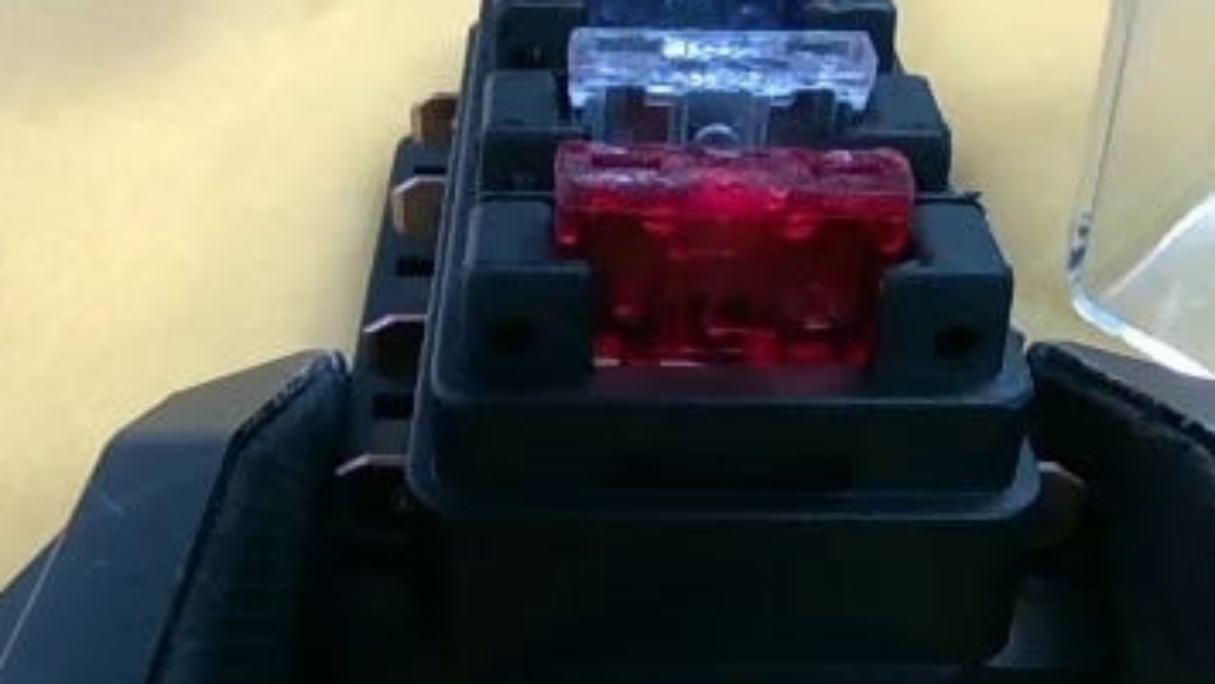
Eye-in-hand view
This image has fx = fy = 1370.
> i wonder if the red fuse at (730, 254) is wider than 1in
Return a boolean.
False
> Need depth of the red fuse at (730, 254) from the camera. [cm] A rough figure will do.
8cm
